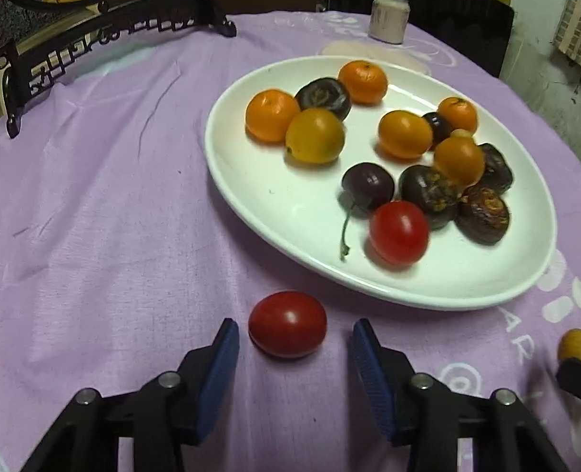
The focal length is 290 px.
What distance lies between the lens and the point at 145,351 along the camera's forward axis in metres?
0.118

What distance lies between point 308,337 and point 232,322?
3.1cm

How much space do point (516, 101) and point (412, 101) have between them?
0.809 feet

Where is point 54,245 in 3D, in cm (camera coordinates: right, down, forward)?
(-15.4, 0.4, 14.6)

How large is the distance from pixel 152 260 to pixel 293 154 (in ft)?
0.343

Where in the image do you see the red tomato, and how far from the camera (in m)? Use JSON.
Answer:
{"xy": [288, 324], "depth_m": 0.111}

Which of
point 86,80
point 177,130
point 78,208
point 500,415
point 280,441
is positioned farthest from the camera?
point 86,80

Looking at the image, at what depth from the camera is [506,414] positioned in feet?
0.174

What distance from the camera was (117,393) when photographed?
104 mm

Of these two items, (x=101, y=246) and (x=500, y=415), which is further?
(x=101, y=246)

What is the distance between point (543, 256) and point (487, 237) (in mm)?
40

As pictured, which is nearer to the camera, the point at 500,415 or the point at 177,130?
the point at 500,415

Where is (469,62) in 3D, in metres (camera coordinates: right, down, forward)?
(0.329, -0.329, 0.398)

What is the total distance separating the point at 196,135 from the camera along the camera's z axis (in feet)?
0.701

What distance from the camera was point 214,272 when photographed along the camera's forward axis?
0.478 feet

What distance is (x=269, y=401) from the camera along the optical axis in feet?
0.364

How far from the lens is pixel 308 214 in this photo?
0.541 feet

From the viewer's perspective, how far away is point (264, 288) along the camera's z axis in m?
0.142

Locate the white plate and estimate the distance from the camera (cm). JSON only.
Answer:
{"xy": [285, 205], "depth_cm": 16.6}
